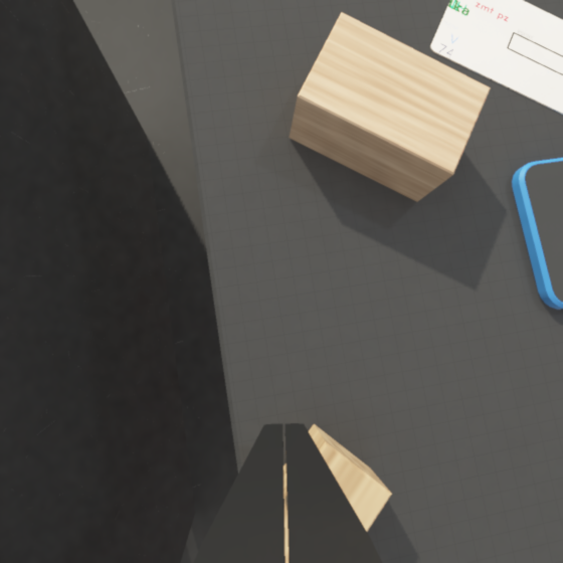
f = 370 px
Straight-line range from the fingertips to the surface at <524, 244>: one hundred fifty-five millimetres.
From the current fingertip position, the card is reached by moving one hundred twenty-four millimetres to the right, one hundred seventy-five millimetres up and ninety millimetres forward.
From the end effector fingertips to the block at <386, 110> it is one hundred thirty-six millimetres.
